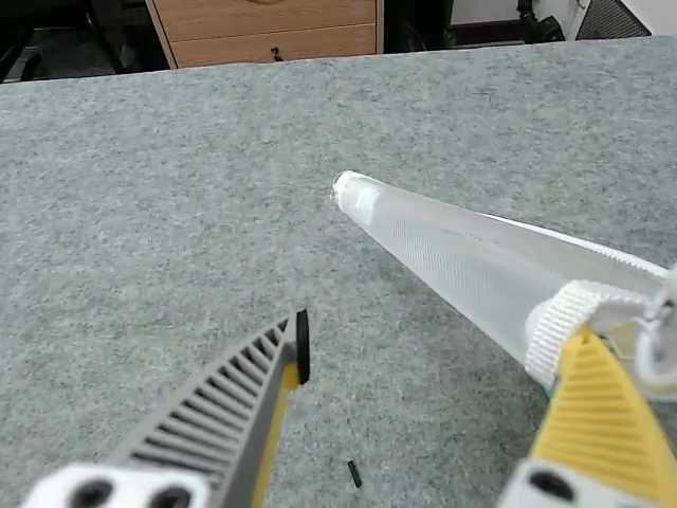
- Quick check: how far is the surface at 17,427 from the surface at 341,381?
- 18.3 cm.
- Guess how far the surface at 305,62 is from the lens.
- 46.5 cm.
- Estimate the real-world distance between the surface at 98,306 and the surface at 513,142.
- 32.9 cm.
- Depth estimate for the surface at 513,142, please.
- 38.4 cm.
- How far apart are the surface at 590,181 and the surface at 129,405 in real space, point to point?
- 34.6 cm.
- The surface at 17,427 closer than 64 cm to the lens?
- Yes.
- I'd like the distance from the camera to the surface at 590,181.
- 35.4 cm.
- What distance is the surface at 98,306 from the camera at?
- 31.3 cm.
